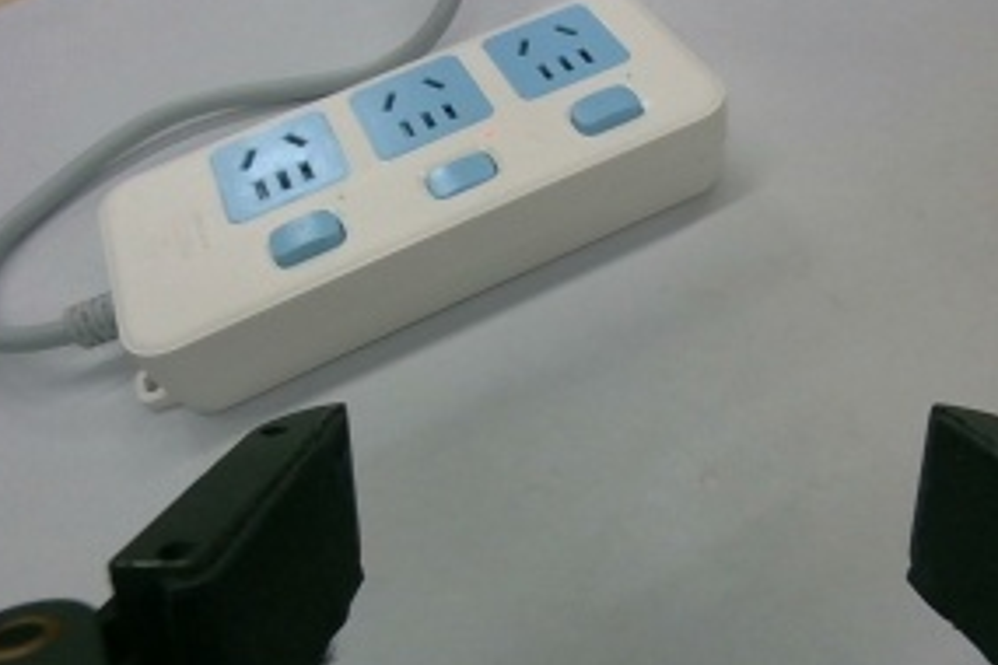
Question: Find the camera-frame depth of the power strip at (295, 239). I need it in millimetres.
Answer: 186 millimetres, roughly.

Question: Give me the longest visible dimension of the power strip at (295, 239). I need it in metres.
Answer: I'd put the power strip at (295, 239) at 0.165 metres.

